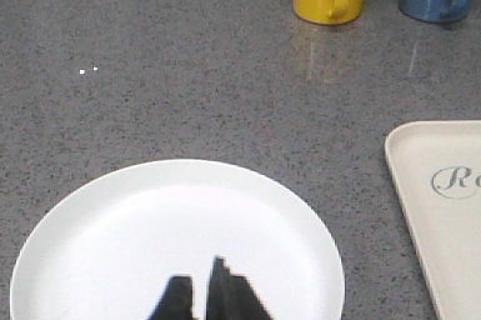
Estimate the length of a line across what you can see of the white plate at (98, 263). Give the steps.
Physical size ≈ 18.6 cm
Edge pixels: (10, 296), (335, 246)
Size in pixels = sqrt((335 - 10)^2 + (296 - 246)^2) = 329 px
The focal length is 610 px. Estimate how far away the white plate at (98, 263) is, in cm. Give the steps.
Distance from the camera = focal length * physical size / size in pixels = 610 * 18.6 / 329 = 34.5 cm
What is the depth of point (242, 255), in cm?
38.0
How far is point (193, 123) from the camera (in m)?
0.484
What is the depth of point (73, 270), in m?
0.371
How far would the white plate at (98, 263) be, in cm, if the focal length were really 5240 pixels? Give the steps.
Distance from the camera = focal length * physical size / size in pixels = 5240 * 18.6 / 329 = 296.2 cm
